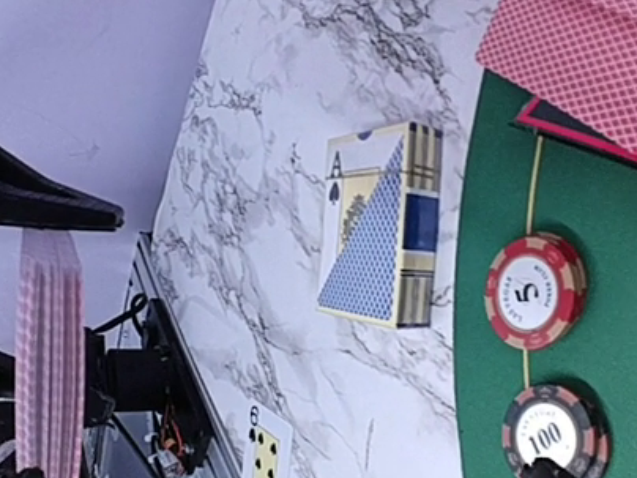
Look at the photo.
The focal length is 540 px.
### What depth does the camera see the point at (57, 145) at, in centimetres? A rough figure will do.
about 56 centimetres

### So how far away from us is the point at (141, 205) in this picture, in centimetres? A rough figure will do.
about 65 centimetres

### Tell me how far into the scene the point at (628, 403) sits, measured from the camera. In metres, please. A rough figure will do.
about 0.15 metres

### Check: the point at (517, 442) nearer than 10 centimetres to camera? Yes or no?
no

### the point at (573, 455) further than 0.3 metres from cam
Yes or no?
no

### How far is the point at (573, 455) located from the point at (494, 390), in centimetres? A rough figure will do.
about 5 centimetres

